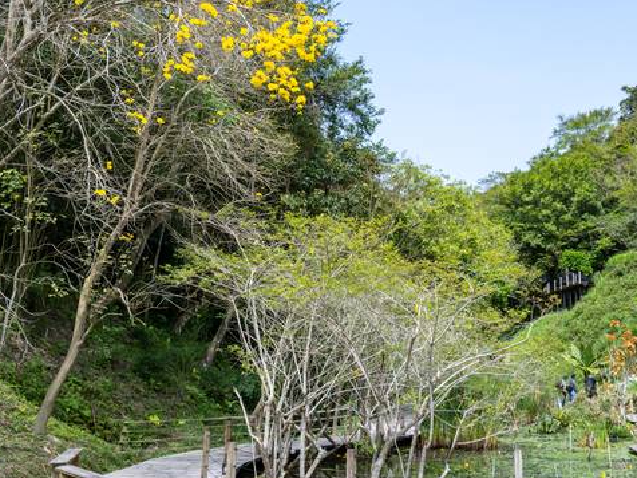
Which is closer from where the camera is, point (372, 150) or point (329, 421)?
point (329, 421)

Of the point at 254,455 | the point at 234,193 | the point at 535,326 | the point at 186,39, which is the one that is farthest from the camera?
the point at 535,326

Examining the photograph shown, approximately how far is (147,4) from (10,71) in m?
1.45

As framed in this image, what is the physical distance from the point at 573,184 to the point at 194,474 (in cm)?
2935

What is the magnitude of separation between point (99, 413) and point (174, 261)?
174 inches

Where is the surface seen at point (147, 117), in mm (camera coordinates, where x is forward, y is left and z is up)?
(10545, 2188, 1599)

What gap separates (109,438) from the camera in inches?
539

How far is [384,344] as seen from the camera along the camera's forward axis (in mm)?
9809

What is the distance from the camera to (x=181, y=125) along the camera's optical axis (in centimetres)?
1238

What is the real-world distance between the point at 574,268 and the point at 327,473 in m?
25.6

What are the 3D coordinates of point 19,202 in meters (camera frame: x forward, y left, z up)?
(14.60, 5.20, 0.66)

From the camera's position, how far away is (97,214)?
1355 cm

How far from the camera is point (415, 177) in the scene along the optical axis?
68.1 ft

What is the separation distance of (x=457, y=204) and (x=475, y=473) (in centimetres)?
1047

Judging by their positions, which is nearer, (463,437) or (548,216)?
(463,437)

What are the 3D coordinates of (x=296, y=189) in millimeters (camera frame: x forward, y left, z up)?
(17414, 446, 1101)

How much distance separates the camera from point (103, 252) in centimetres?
1131

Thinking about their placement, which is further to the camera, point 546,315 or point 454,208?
point 546,315

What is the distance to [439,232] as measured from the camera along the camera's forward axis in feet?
67.2

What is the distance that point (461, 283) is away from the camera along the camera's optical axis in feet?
48.9

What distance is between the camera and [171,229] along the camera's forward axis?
13.8m

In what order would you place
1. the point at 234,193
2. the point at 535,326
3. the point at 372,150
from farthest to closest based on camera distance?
1. the point at 535,326
2. the point at 372,150
3. the point at 234,193

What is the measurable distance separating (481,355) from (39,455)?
5.75 m
